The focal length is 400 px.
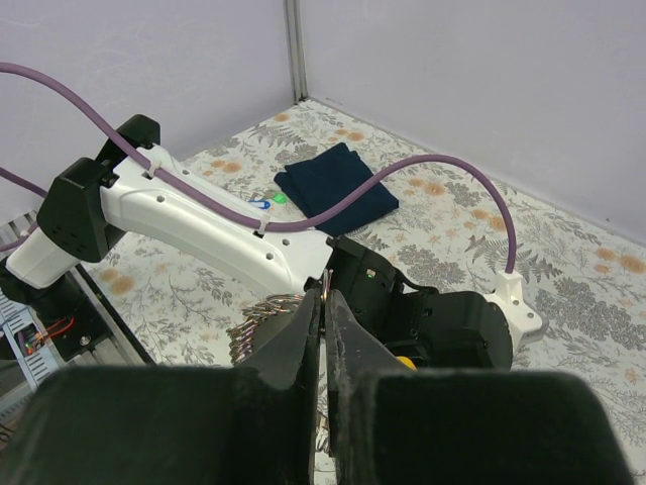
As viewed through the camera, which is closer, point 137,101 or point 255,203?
point 255,203

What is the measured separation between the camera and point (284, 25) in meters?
1.007

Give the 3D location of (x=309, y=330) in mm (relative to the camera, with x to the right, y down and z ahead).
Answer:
(-4, 21, 101)

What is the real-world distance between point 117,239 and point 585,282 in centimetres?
66.8

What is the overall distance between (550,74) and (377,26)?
1.244 feet

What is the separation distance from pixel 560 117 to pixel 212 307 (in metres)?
0.677

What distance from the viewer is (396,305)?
33.6 centimetres

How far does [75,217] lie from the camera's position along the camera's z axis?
0.317m

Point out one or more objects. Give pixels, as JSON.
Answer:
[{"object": "keyring", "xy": [264, 315]}]

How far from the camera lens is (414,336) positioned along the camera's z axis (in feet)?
1.011

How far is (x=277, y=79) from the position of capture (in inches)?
42.38

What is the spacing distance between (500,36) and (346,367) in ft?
2.573

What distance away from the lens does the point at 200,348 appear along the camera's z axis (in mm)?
573

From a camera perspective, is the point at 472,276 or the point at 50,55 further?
the point at 50,55

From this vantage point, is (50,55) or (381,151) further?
(381,151)

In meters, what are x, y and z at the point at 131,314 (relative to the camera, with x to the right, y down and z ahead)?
(-0.307, 0.107, 0.618)

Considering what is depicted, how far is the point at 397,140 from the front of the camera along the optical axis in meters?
0.937

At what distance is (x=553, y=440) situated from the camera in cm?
3.0
